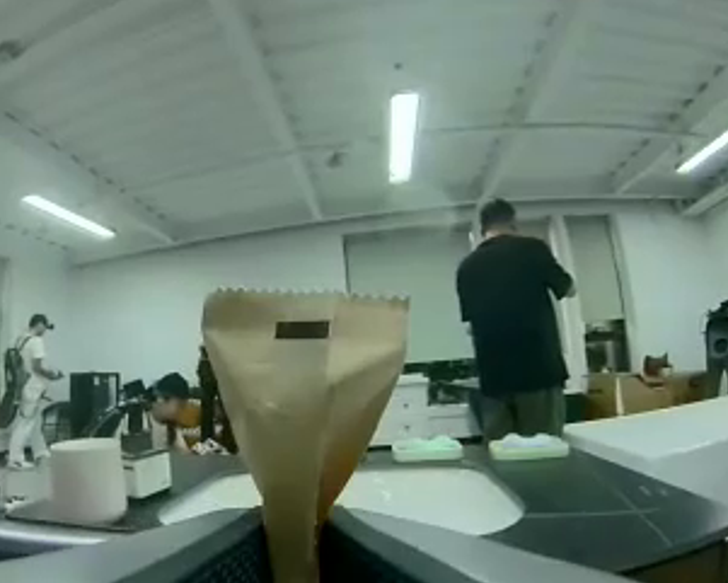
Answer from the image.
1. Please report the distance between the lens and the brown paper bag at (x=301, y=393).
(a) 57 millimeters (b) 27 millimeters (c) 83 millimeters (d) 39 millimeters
(c) 83 millimeters
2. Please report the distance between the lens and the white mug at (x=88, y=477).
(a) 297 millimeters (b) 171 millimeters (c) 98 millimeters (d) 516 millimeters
(a) 297 millimeters
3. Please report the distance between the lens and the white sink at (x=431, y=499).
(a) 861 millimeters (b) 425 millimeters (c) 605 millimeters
(b) 425 millimeters
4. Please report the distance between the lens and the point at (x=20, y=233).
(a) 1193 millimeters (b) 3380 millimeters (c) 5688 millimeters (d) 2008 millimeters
(b) 3380 millimeters
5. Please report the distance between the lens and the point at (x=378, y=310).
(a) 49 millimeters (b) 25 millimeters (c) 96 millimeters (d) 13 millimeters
(c) 96 millimeters
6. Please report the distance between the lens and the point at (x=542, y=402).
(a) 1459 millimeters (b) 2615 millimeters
(a) 1459 millimeters
